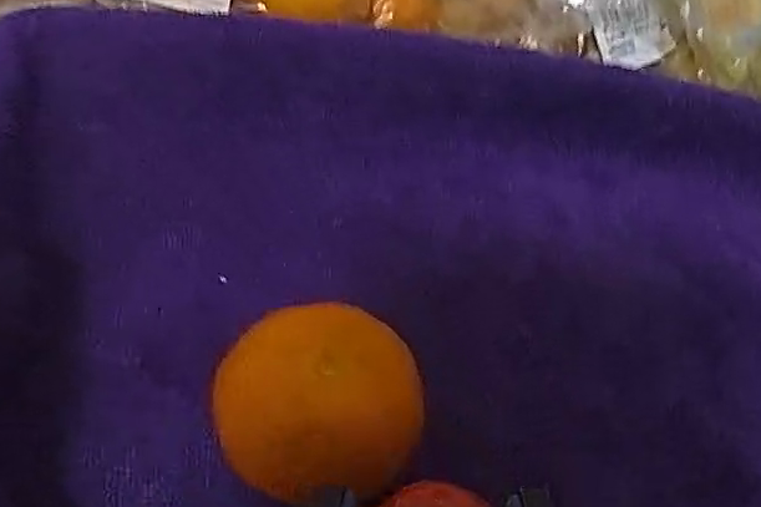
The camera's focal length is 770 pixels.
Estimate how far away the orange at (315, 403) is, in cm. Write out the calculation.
Physical size ≈ 4.0 cm
Endpoints: (213, 414), (421, 392)
Size in the image = √((421 - 213)² + (414 - 392)²) = 209 px
Distance = focal length × physical size / size in the image = 770 × 4.0 / 209 = 14.7 cm
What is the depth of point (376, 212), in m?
0.200
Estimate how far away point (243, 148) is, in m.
0.187
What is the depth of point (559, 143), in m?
0.222
